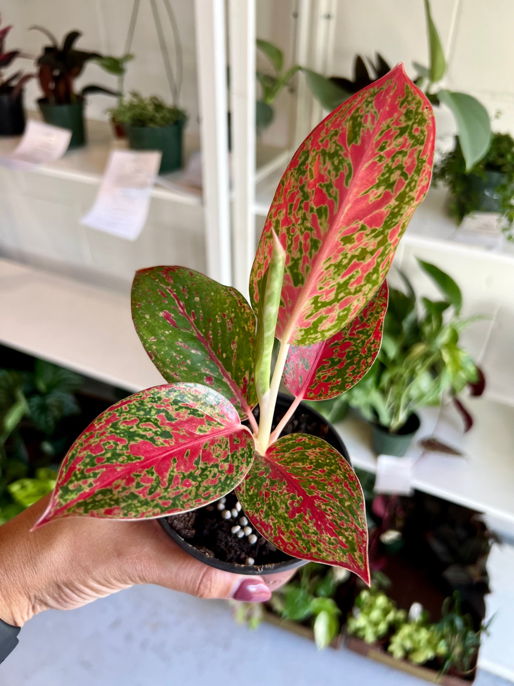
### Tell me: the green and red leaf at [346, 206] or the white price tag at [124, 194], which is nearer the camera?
green and red leaf

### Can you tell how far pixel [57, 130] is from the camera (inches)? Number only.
32.5

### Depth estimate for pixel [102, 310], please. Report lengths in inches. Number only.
41.9

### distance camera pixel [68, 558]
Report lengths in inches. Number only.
18.8

